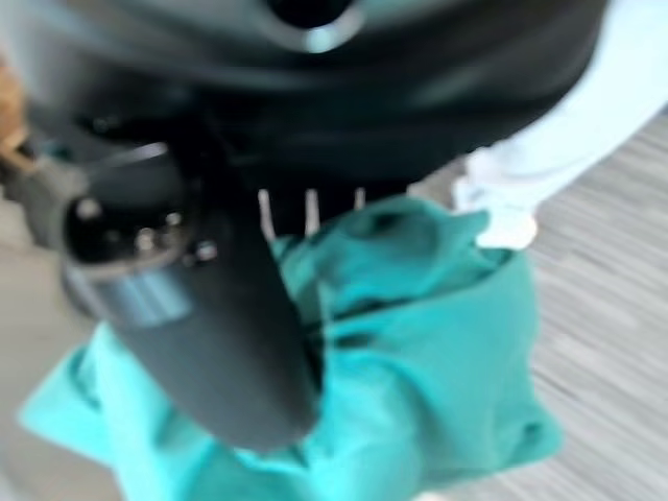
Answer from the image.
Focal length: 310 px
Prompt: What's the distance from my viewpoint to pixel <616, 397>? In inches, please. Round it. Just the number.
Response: 24

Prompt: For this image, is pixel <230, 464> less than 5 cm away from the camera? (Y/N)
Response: N.

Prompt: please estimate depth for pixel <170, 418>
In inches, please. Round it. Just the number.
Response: 4

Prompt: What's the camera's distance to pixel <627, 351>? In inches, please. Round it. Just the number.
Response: 25

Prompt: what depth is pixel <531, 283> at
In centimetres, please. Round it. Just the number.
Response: 11

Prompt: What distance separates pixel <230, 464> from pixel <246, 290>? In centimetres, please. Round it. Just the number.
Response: 7

